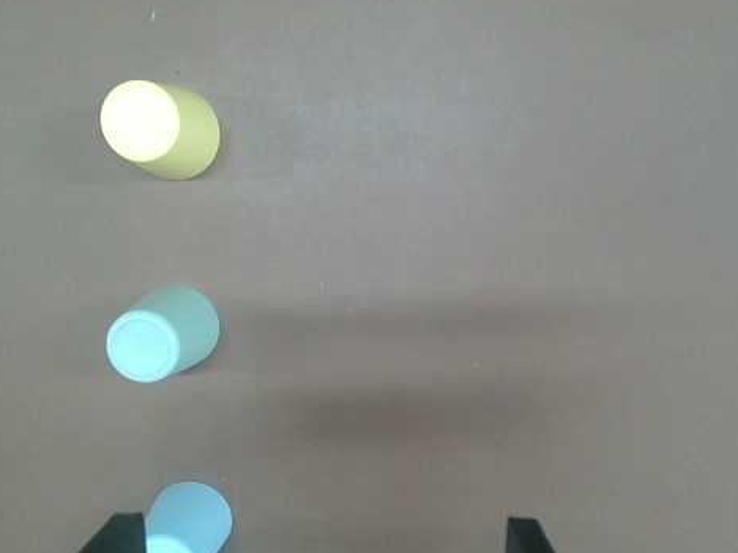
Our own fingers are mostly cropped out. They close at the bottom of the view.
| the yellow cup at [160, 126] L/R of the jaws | left |
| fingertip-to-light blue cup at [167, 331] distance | 32.7 cm |
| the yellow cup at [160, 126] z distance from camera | 42.9 cm |
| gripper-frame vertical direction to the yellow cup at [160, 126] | up |
